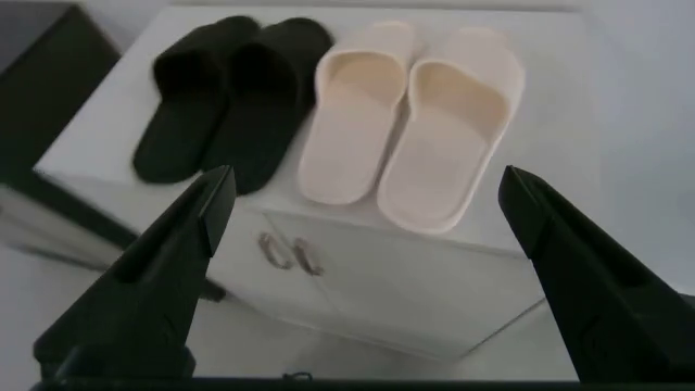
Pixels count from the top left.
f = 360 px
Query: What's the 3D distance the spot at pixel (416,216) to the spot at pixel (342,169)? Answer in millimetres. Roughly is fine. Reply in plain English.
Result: Straight line: 91 millimeters.
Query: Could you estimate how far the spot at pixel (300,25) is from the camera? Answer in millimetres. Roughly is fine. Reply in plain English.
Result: Depth: 464 millimeters.
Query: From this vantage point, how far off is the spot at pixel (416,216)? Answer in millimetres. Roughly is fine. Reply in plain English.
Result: The camera is 333 millimeters from the spot at pixel (416,216).
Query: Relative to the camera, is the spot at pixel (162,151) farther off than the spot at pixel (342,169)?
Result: Yes
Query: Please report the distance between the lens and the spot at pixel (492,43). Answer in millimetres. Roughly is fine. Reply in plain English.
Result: It's about 361 millimeters away.
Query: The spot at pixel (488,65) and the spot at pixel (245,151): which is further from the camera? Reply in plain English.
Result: It's the spot at pixel (245,151).
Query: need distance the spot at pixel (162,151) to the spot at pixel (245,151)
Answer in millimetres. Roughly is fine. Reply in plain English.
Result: That's roughly 108 millimeters.
